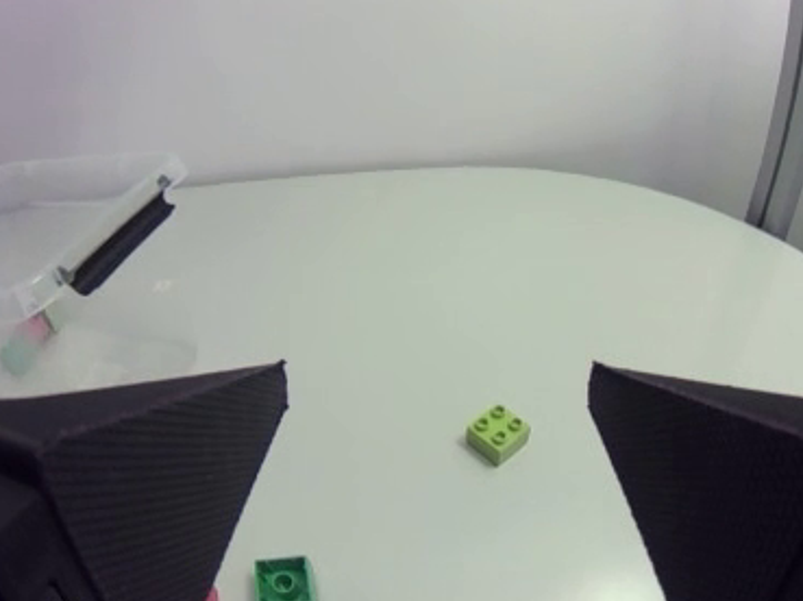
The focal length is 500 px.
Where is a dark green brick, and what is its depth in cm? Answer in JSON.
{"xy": [286, 580], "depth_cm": 22.4}
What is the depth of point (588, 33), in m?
0.657
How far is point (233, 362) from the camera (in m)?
0.392
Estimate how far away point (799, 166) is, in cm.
51.6
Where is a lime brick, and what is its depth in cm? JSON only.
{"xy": [499, 434], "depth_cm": 31.3}
